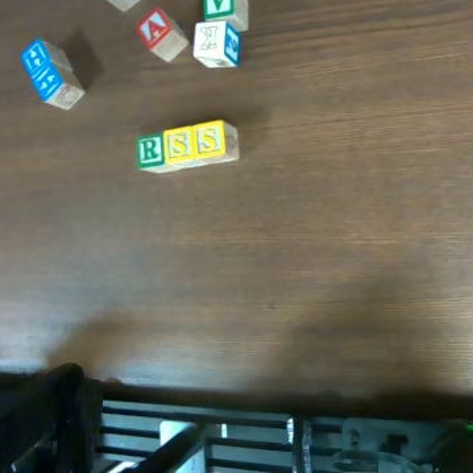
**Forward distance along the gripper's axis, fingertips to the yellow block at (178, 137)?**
about 12.4 inches

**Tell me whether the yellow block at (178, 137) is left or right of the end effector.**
left

